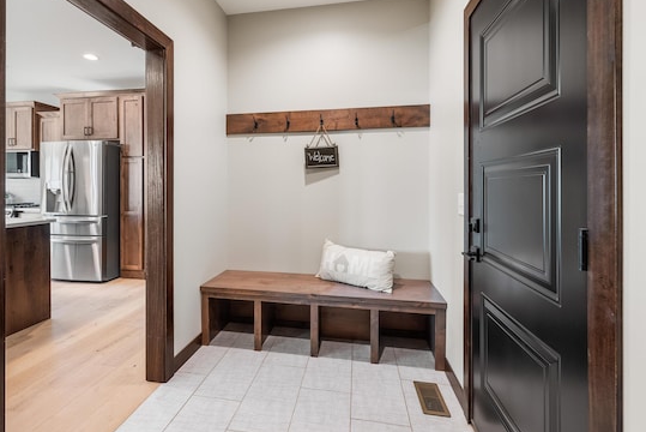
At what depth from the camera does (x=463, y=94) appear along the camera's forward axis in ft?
5.98

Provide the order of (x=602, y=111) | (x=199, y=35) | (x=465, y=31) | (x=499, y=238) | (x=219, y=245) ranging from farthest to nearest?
(x=219, y=245)
(x=199, y=35)
(x=465, y=31)
(x=499, y=238)
(x=602, y=111)

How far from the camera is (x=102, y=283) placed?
161 inches

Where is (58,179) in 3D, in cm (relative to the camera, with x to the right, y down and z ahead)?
(-352, -49, 406)

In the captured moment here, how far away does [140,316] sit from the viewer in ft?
10.2

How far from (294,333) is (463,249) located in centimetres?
162

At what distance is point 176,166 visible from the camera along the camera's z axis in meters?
2.13

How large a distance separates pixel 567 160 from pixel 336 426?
1.59 m

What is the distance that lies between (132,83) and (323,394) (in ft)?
16.5

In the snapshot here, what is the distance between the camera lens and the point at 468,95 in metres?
1.74

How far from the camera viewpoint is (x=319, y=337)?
2611 mm

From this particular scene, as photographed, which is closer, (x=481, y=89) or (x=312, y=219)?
(x=481, y=89)

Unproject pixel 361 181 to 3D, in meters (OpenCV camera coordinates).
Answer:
(0.32, -0.30, 2.86)

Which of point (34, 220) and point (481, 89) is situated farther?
point (34, 220)

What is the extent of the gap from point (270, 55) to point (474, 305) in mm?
2535

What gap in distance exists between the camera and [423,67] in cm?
274

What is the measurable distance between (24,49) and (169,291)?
3592 mm

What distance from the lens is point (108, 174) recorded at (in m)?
4.10

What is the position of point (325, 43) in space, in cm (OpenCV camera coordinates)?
(1, -152, 281)

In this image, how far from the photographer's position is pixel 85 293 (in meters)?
3.72

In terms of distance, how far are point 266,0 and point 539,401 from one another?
3119 mm

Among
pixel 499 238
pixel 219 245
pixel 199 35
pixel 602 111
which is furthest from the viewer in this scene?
pixel 219 245
